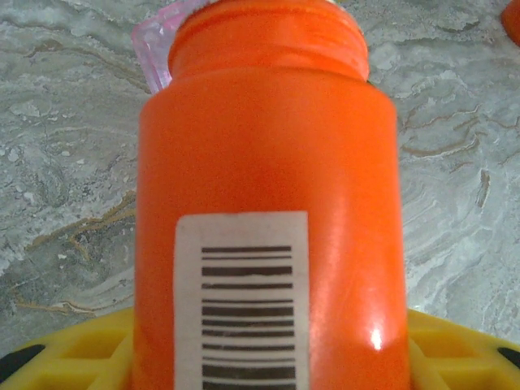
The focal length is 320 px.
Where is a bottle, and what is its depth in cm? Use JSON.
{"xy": [269, 162], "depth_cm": 5.4}
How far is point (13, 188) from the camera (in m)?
0.119
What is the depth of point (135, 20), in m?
0.158
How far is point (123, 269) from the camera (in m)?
0.118
